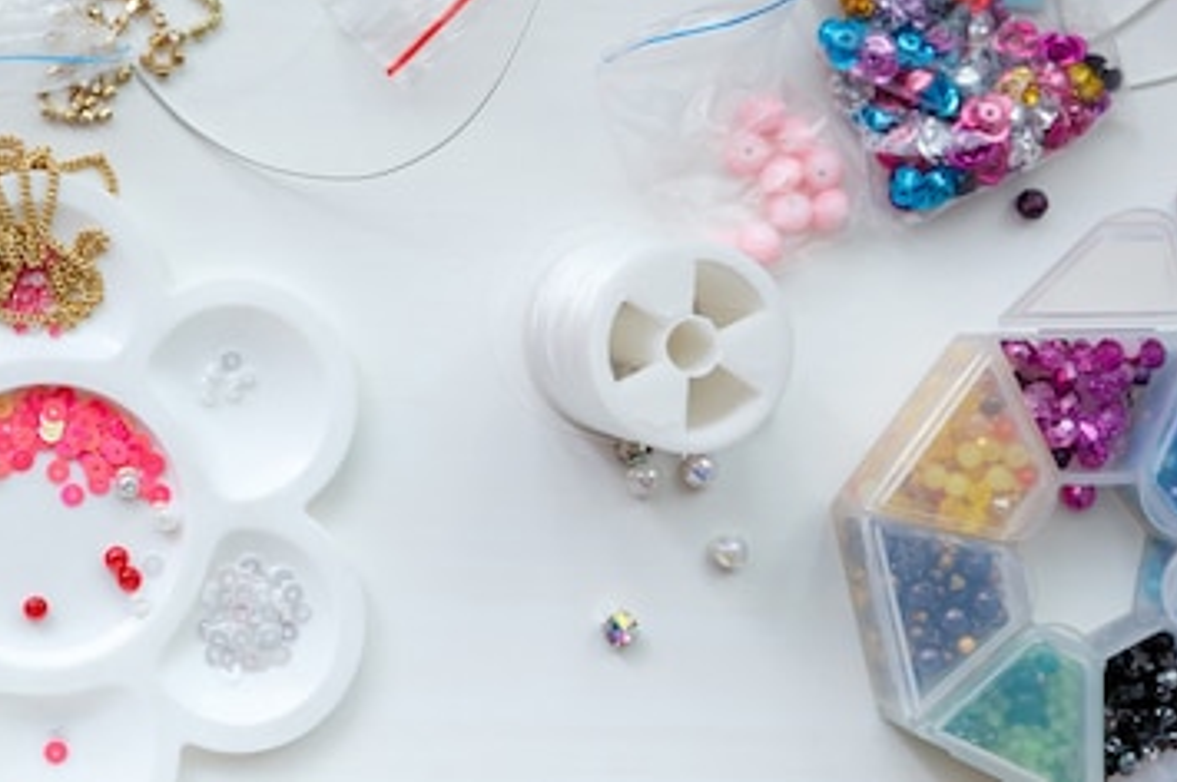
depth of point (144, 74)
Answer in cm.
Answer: 65.5cm
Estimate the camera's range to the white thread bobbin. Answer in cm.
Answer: 63.4cm
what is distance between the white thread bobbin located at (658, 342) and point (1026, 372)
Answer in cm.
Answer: 8.9cm
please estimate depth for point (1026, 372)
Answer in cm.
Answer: 66.9cm
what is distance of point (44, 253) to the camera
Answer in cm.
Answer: 64.8cm
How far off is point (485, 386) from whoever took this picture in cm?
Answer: 66.5cm
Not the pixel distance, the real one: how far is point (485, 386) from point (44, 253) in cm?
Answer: 9.6cm
